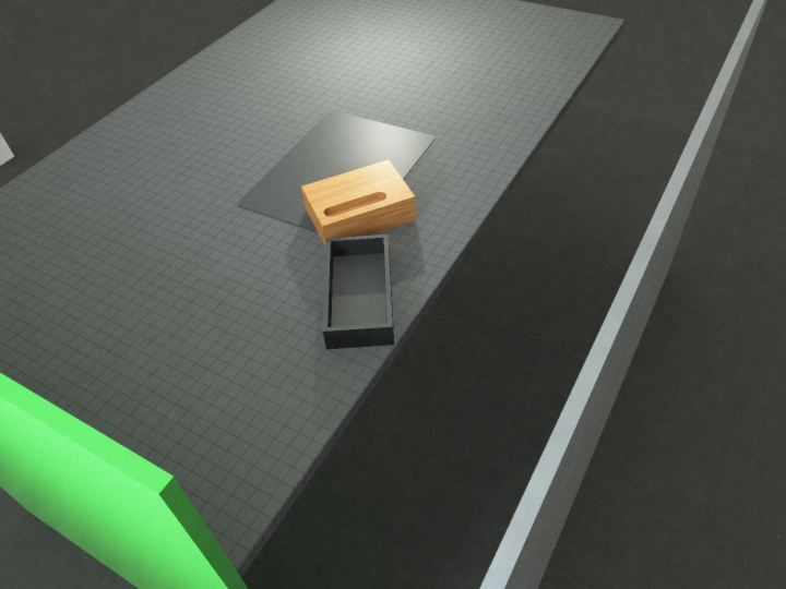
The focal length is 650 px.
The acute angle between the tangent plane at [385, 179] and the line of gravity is 90 deg.
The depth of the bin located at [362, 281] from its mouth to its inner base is 3.8 cm.
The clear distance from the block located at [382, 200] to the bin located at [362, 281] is 1.9 cm.
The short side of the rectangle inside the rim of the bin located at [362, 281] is 9.4 cm.
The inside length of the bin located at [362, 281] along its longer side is 19.6 cm.
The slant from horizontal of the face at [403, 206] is 89 deg.
